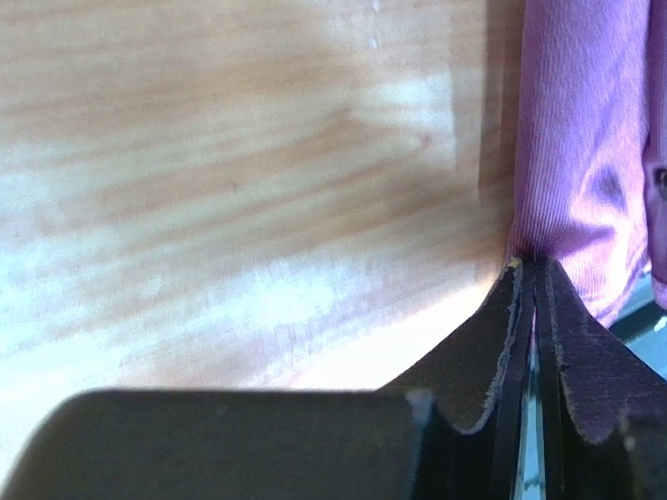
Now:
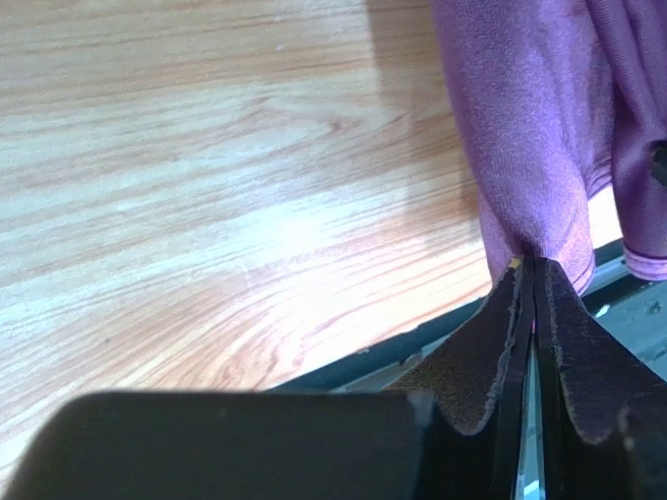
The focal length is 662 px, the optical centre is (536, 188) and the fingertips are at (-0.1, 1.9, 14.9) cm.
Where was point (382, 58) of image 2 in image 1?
[490, 55]
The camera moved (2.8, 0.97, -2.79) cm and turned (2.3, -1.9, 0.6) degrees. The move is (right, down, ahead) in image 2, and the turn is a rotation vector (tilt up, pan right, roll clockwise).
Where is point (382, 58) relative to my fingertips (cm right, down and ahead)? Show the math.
In image 1: (490, 55)
Lens distortion: small
Corrected for the turn = (490, 55) rotated by (-2.3, 1.9, -0.6) degrees = (511, 83)
Parallax in x = 511 - 382 = 129 px
Pixels from centre = 511 - 536 = -25 px
Depth = (focal length · move right - pixels from centre · move ahead) / parallax = (662 · 2.8 - (-25) · (-2.79)) / 129 = (1853.6 - 69.75) / 129 = 1783.85 / 129 = 13.8 cm
Right of the camera = (x - centre x) · depth / focal length = (382 - 536) · 13.8 / 662 = -3.2 cm
Down from the camera = (y - centre y) · depth / focal length = (58 - 188) · 13.8 / 662 = -2.7 cm
From the fingertips = (right, down, depth) - fingertips = (-3.2, -2.7, 13.8) - (-0.1, 1.9, 14.9) = (-3.1, -4.6, -1.1) cm
If I closed now, would that point be between the fingertips? no
